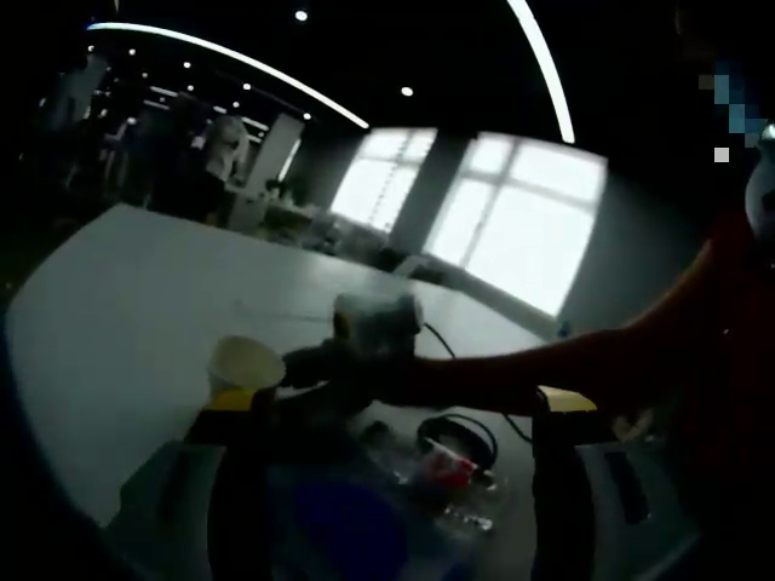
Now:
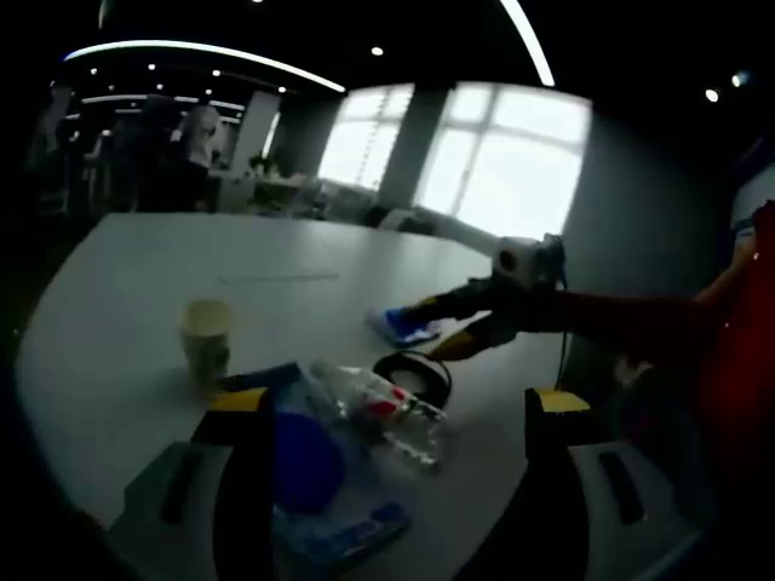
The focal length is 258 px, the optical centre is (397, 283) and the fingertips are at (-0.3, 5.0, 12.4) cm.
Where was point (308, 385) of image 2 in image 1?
[359, 451]
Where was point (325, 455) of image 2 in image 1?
[389, 530]
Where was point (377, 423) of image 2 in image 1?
[443, 494]
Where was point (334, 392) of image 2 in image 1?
[390, 461]
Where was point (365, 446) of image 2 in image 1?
[426, 516]
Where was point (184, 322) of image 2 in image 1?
[213, 362]
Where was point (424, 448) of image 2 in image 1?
[478, 513]
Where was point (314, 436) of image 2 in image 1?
[375, 507]
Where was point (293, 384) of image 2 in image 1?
[347, 453]
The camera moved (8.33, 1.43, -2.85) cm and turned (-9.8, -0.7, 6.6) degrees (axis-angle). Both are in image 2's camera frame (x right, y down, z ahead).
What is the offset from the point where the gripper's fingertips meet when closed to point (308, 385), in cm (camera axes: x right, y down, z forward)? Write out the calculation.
Same point in image 1: (359, 451)
Lens distortion: too large to triangulate
Depth by eye ≈ 26.8 cm
Right of the camera ≈ -10.4 cm
Down from the camera ≈ 11.8 cm
Offset = (right, down, depth) − fingertips = (-10.4, 11.8, 26.8) − (-0.3, 5.0, 12.4) = (-10.1, 6.8, 14.4) cm
Would the fingertips close on that exact spot? no
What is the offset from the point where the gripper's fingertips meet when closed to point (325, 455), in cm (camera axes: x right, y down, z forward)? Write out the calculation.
Same point in image 1: (389, 530)
Lens distortion: too large to triangulate
Depth by eye ≈ 19.3 cm
Right of the camera ≈ -6.8 cm
Down from the camera ≈ 16.0 cm
Offset = (right, down, depth) − fingertips = (-6.8, 16.0, 19.3) − (-0.3, 5.0, 12.4) = (-6.5, 11.0, 6.9) cm
Would the fingertips close on that exact spot? no
